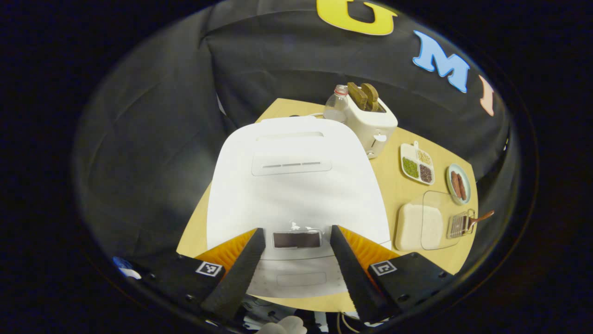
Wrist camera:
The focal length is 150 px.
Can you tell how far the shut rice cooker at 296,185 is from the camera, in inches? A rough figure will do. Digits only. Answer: 8
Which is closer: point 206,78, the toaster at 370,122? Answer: toaster at 370,122
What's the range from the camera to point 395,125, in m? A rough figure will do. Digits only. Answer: 0.32
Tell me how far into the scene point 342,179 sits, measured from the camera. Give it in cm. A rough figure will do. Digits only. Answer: 21
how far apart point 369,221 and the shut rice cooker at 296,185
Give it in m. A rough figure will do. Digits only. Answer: 0.12
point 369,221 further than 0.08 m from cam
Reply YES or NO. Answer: YES
